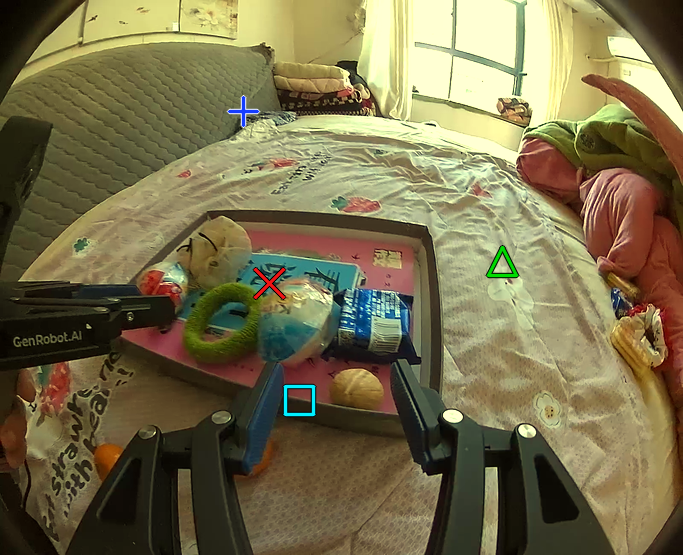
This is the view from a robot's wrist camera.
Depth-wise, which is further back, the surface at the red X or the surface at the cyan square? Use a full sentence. Ranking the surface at the red X and the surface at the cyan square by depth, the farther comes out as the surface at the red X.
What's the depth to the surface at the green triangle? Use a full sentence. The surface at the green triangle appears at a camera distance of 11.5 inches.
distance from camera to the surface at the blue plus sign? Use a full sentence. The estimated depth of the surface at the blue plus sign from the camera is 41.7 inches.
